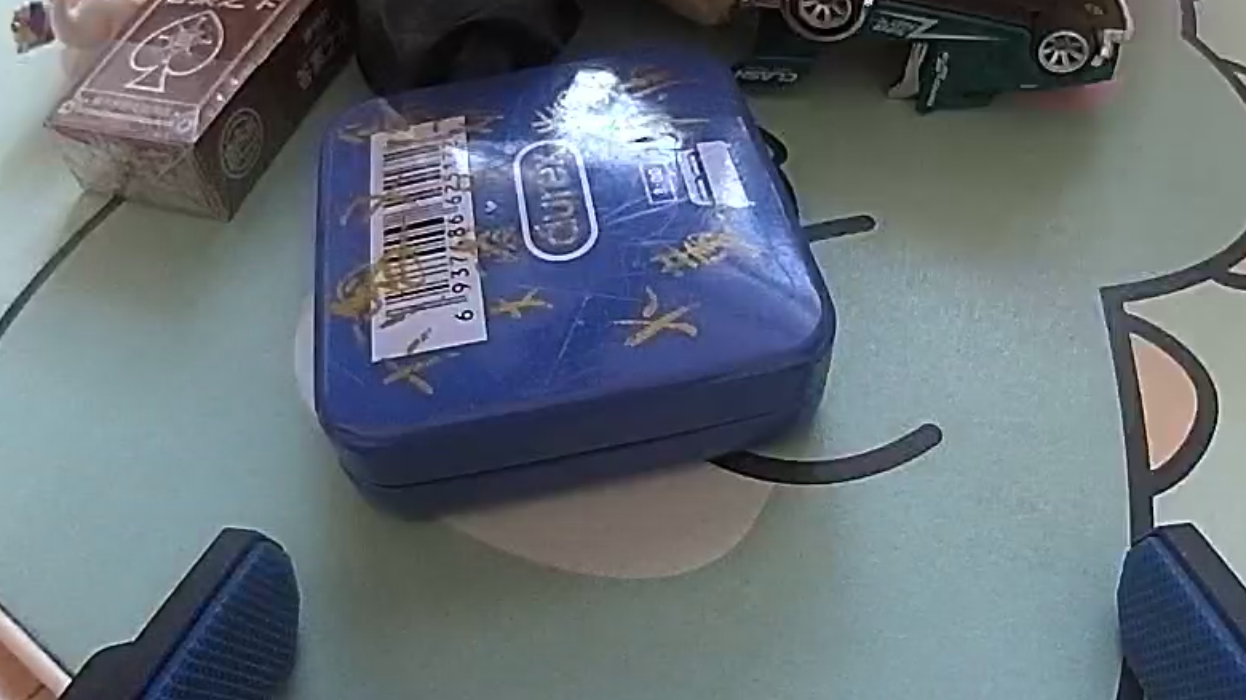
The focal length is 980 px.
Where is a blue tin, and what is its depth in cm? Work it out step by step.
Pixel: (569, 277)
Edges: (319, 326), (797, 225)
Size in pixels = √((797 − 319)² + (326 − 225)²) = 489 px
Physical size ≈ 6.6 cm
Distance = focal length × physical size / size in pixels = 980 × 6.6 / 489 = 13.2 cm
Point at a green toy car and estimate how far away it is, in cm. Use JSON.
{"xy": [996, 24], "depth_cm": 16.8}
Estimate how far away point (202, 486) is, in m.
0.13
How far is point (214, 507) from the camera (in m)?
0.13
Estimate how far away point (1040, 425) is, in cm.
13.8
